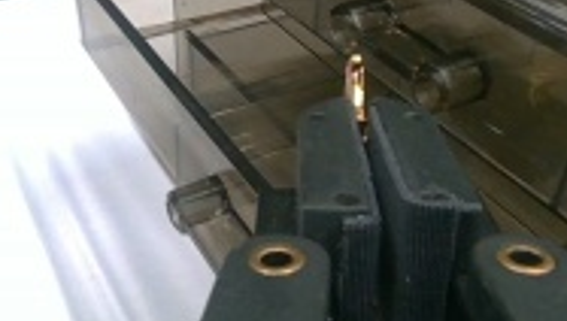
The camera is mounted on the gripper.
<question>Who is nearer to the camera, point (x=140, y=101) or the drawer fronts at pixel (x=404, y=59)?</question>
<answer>drawer fronts at pixel (x=404, y=59)</answer>
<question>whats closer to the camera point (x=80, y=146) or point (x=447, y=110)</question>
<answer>point (x=447, y=110)</answer>
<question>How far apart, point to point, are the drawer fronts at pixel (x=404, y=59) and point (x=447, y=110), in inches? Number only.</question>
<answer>0.5</answer>
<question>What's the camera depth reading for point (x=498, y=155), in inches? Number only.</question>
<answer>4.5</answer>
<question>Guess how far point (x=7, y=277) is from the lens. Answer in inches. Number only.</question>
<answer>7.5</answer>
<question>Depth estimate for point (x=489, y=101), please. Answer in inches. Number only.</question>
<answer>4.6</answer>
